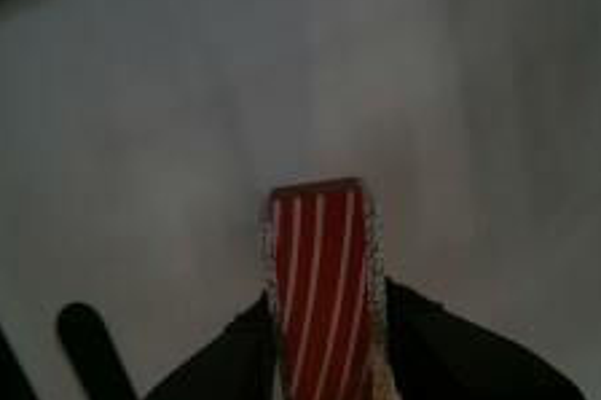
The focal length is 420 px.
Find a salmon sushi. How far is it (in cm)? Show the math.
Pixel: (325, 336)
Edges: (277, 339), (384, 327)
Apparent span = sqrt((384 - 277)^2 + (339 - 327)^2) = 108 px
Physical span ≈ 2.9 cm
Depth = focal length * physical span / apparent span = 420 * 2.9 / 108 = 11.3 cm
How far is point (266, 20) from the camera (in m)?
0.17
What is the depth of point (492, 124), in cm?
19.6
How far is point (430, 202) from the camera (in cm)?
20.3
